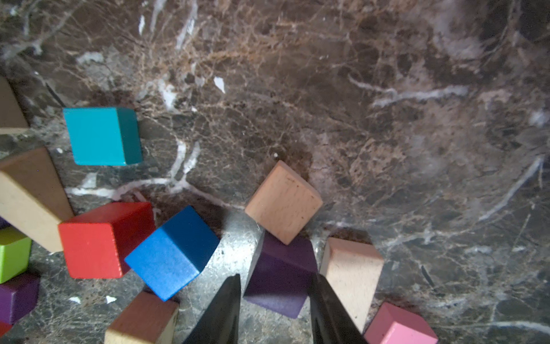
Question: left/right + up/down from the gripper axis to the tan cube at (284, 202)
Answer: right 0.5 cm; up 3.3 cm

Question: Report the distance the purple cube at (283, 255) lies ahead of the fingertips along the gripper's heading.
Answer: 0.8 cm

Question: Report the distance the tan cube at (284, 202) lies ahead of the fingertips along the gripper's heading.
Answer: 2.0 cm

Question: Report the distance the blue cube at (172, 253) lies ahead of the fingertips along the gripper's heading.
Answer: 0.6 cm

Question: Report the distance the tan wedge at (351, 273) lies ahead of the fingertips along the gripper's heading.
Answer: 1.2 cm

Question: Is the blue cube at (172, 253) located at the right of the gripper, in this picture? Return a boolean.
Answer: false

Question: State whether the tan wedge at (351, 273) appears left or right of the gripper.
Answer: right

